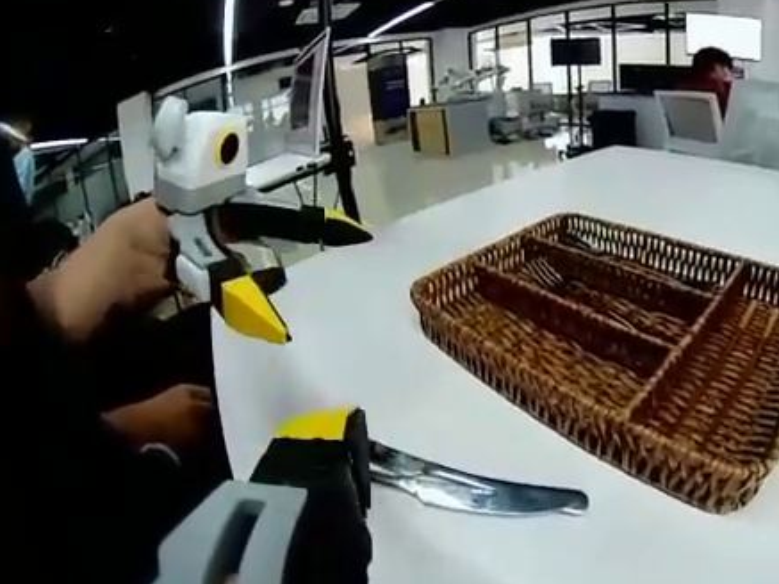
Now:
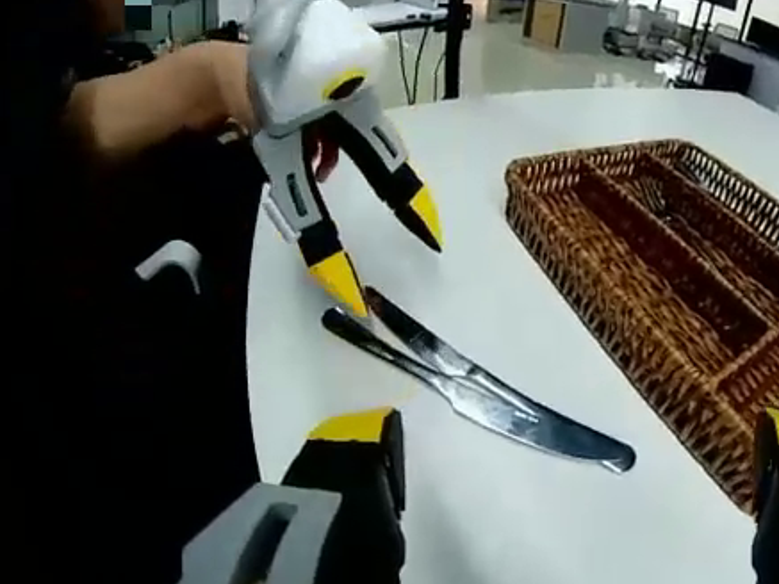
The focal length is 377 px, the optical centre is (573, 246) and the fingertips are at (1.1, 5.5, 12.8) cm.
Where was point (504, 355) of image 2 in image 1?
[453, 449]
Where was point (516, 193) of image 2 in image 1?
[422, 309]
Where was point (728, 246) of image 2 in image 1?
[625, 293]
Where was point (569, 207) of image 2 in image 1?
[476, 307]
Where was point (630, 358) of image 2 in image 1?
[555, 417]
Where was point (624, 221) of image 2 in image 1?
[523, 304]
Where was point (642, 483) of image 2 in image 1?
[600, 517]
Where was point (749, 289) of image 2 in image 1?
[655, 322]
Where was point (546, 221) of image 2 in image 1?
[451, 326]
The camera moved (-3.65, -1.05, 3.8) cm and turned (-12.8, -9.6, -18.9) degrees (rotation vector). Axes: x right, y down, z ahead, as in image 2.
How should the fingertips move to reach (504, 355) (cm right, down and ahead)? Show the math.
In image 1: (453, 449)
Lens distortion: too large to triangulate
Depth ≈ 24.0 cm
Right of the camera ≈ -4.6 cm
Down from the camera ≈ 7.2 cm
From the fingertips = (right, down, depth) − fingertips = (-4.6, 7.2, 24.0) − (1.1, 5.5, 12.8) = (-5.7, 1.7, 11.2) cm
Would closing now pinch that exact spot? no
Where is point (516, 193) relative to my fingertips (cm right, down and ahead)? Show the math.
In image 1: (422, 309)
Lens distortion: too large to triangulate
Depth ≈ 32.0 cm
Right of the camera = (x − centre x) × depth ÷ focal length = (516 − 573) × 32.0 ÷ 377 = -4.8 cm
Down from the camera = (y − centre y) × depth ÷ focal length = (193 − 246) × 32.0 ÷ 377 = -4.5 cm
From the fingertips = (right, down, depth) − fingertips = (-4.8, -4.5, 32.0) − (1.1, 5.5, 12.8) = (-5.9, -10.0, 19.2) cm
Would closing now pinch that exact spot? no
